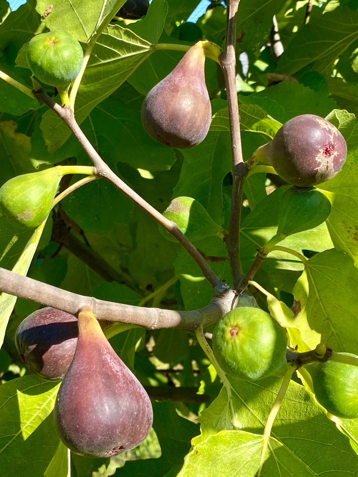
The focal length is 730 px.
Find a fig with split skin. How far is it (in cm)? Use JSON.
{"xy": [100, 398], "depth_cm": 34.8}
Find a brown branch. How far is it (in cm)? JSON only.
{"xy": [124, 186], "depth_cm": 43.8}
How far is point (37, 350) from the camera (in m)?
0.412
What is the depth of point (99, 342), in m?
0.360
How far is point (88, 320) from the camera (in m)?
0.356
